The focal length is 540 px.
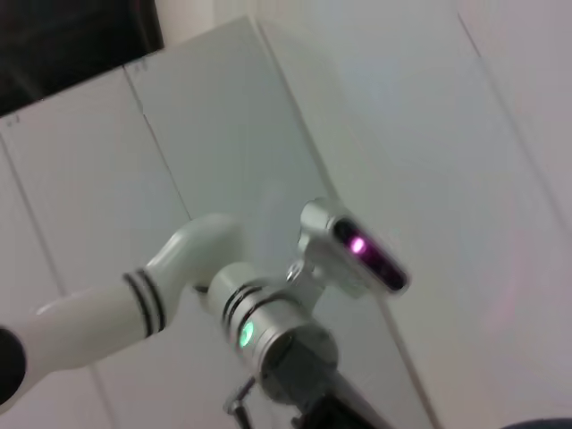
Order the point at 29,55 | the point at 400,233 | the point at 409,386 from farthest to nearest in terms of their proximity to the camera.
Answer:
the point at 29,55 > the point at 409,386 > the point at 400,233

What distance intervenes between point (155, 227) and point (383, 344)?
2.154 ft

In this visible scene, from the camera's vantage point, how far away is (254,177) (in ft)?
4.643

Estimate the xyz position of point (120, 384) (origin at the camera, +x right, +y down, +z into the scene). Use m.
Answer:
(-0.429, 0.421, 1.366)

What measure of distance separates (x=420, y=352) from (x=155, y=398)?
66.1 cm

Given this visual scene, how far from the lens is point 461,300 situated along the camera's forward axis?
35.60 inches

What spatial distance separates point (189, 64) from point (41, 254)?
0.628 metres

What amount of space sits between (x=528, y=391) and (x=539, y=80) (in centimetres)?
50.0

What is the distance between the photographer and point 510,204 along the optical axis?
2.199ft

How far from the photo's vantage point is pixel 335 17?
2.948 ft

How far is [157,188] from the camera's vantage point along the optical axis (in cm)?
142.1

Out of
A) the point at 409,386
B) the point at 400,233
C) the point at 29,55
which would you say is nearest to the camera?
the point at 400,233

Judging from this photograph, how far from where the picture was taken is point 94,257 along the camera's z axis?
140.6 centimetres

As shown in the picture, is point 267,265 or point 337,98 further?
point 267,265

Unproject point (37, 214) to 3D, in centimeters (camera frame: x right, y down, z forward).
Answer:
(-65.9, -0.5, 141.9)

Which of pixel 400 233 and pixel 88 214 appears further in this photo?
pixel 88 214

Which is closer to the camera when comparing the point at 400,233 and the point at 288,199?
the point at 400,233

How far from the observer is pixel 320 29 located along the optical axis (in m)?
0.976

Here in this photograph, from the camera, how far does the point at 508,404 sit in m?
0.903

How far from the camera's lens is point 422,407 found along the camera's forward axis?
1.335 metres

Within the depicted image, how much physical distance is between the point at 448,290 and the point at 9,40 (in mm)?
3561

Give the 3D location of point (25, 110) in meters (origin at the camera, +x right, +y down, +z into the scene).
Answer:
(-0.708, -0.283, 1.454)

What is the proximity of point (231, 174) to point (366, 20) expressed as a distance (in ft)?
2.265
